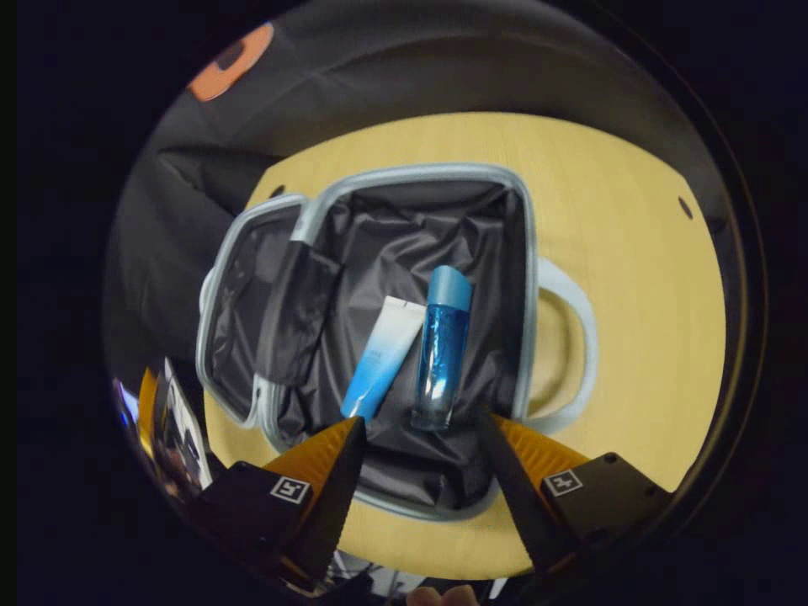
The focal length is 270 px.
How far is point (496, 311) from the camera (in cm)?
23.1
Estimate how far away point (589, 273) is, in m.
0.233
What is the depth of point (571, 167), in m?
0.266
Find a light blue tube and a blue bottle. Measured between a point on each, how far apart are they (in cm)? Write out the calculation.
Light blue tube: at (400, 321), depth ≈ 24.5 cm
Blue bottle: at (444, 329), depth ≈ 21.3 cm
Offset in the image plane ≈ 3.9 cm
Depth offset = 24.5 − 21.3 = 3.2 cm
Distance = √(offset in the image plane² + depth offset²) = √(3.9² + 3.2²) = 5.0 cm
